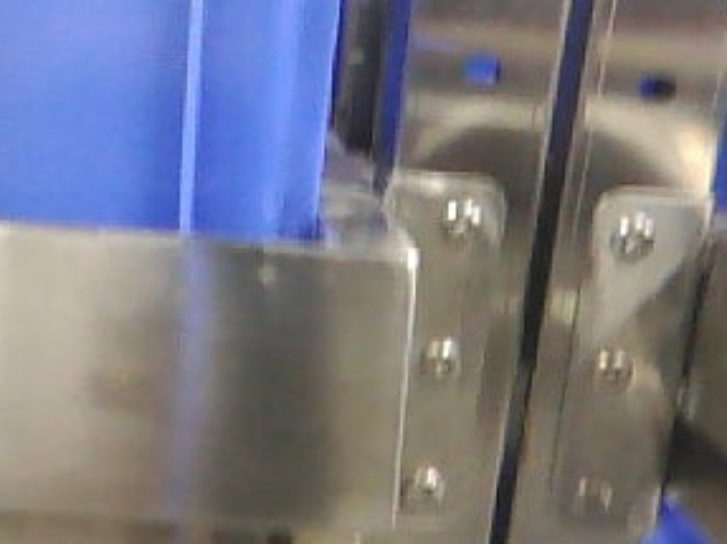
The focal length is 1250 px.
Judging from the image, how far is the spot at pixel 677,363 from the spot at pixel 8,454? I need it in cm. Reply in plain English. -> The segment joining the spot at pixel 677,363 and the spot at pixel 8,454 has a length of 24.3 centimetres.
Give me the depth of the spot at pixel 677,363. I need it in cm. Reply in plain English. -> Along the camera's viewing axis, the spot at pixel 677,363 is 43.5 centimetres out.
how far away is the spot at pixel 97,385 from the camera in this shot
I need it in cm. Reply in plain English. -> Relative to the camera, the spot at pixel 97,385 sits at a depth of 27.9 centimetres.
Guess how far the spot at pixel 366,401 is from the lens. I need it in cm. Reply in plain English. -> The estimated depth of the spot at pixel 366,401 from the camera is 28.8 centimetres.
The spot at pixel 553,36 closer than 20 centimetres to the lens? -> No
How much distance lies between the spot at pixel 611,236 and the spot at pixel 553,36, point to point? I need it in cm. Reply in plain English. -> The 3D distance between the spot at pixel 611,236 and the spot at pixel 553,36 comes to 7.0 centimetres.
